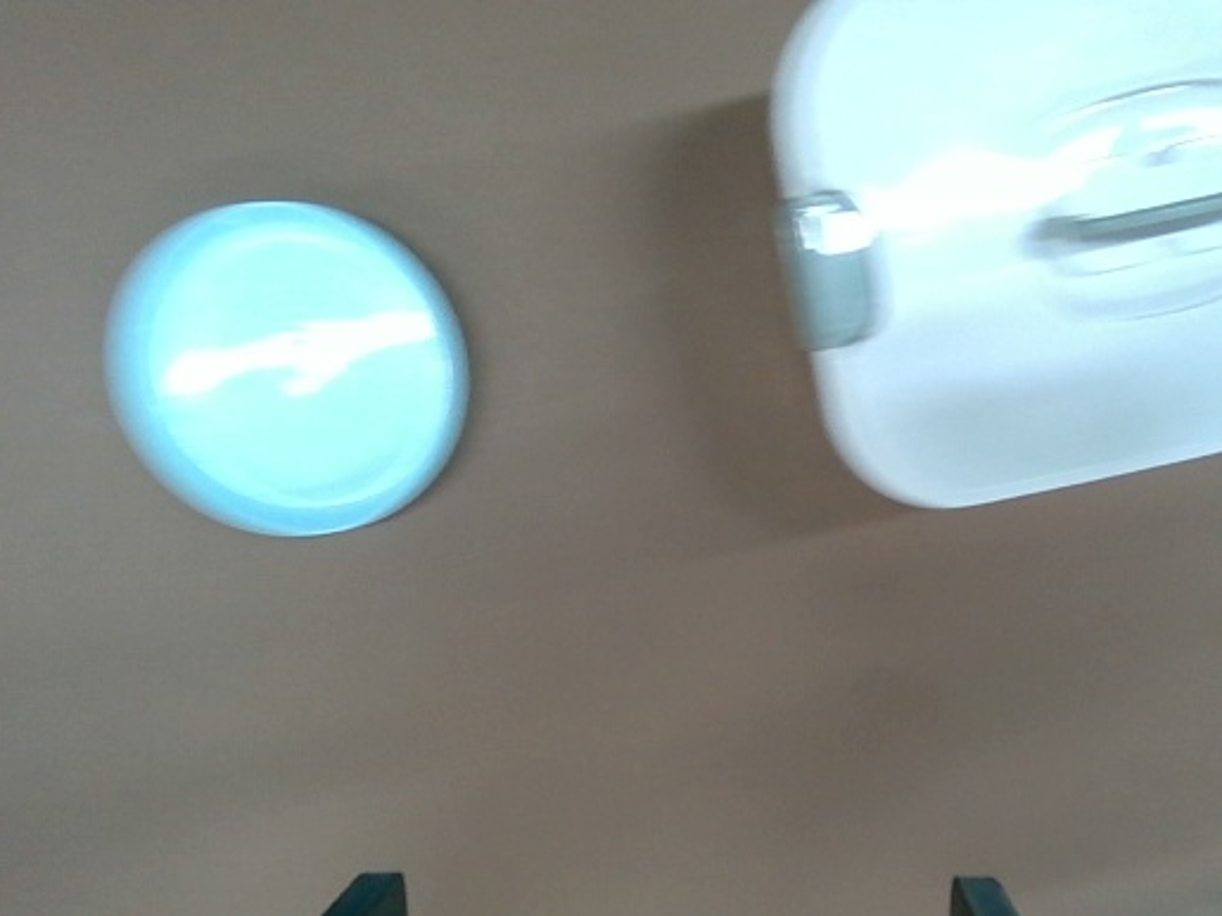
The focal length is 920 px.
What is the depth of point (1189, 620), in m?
0.633
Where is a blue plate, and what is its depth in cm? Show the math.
Location: (288, 373)
Opposite edges: (110, 369), (466, 369)
Span in the image = 466 - 110 = 356 px
True span ≈ 19.5 cm
Distance = focal length · true span / span in the image = 920 · 19.5 / 356 = 50.4 cm
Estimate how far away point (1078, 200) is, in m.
0.408
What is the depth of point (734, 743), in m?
0.618
